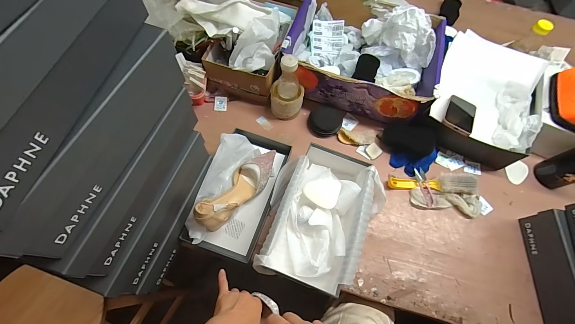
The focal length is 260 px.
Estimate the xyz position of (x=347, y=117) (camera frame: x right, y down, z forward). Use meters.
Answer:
(0.175, -0.129, 0.753)

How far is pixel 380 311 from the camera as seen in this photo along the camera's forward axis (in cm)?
58.3

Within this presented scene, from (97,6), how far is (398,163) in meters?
0.68

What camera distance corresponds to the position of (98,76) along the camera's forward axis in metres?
0.29

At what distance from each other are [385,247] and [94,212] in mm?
572

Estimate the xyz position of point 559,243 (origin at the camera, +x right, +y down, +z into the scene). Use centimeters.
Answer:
(58.2, 17.3, 55.0)

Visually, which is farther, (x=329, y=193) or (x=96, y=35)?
(x=329, y=193)

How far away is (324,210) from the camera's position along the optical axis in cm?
57.7

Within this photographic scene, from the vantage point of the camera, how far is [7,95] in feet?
0.66

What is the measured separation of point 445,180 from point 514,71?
369 mm

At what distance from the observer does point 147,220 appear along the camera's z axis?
423 millimetres

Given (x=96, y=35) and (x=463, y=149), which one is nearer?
(x=96, y=35)

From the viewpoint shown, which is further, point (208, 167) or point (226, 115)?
point (226, 115)

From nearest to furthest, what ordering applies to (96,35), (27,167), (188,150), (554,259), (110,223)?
(27,167), (96,35), (110,223), (188,150), (554,259)

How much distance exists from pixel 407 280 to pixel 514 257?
276 millimetres

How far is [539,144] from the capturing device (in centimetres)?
72.1

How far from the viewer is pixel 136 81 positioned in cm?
32.3

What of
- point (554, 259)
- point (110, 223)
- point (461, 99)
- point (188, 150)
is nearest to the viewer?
point (110, 223)

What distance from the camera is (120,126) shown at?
0.32 metres

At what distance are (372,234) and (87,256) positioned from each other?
1.797 ft

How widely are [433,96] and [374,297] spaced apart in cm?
48.3

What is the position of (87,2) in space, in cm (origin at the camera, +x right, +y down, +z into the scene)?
(-19.4, -15.4, 24.9)

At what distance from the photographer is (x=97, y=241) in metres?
0.33
